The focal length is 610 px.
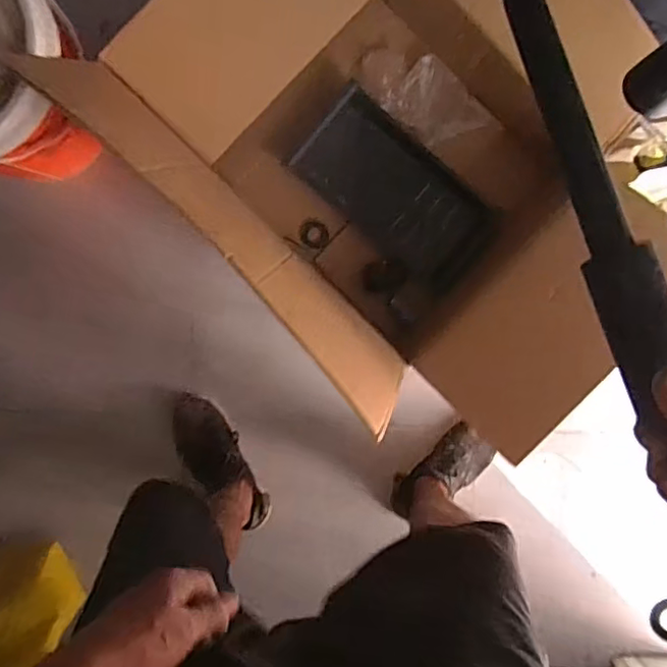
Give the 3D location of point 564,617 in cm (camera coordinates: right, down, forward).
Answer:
(54.4, 66.4, 143.0)

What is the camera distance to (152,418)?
53.69 inches

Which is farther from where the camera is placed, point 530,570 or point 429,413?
point 530,570

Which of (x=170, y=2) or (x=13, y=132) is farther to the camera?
(x=170, y=2)

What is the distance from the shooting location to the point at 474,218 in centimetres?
112.8

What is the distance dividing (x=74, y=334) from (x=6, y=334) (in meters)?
0.123

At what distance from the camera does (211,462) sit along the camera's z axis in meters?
1.153

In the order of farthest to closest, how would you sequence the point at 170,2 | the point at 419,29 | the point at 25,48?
the point at 419,29
the point at 170,2
the point at 25,48

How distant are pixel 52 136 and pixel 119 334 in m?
0.481

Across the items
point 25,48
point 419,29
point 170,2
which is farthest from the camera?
point 419,29

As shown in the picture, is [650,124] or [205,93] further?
[650,124]

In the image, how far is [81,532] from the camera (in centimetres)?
132.7

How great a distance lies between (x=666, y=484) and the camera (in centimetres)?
36.7

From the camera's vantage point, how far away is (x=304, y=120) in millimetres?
1131

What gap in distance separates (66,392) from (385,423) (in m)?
0.774

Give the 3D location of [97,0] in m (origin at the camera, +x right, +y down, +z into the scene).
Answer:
(-0.361, -0.512, 0.943)

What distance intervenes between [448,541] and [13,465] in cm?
93.0

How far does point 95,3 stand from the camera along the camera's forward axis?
0.945m

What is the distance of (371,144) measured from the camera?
1154mm

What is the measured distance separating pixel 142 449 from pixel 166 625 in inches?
37.66

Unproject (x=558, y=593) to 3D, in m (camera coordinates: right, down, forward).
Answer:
(0.541, 0.620, 1.460)

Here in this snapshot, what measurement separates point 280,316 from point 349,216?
46.2 cm

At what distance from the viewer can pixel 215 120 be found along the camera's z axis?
1026mm
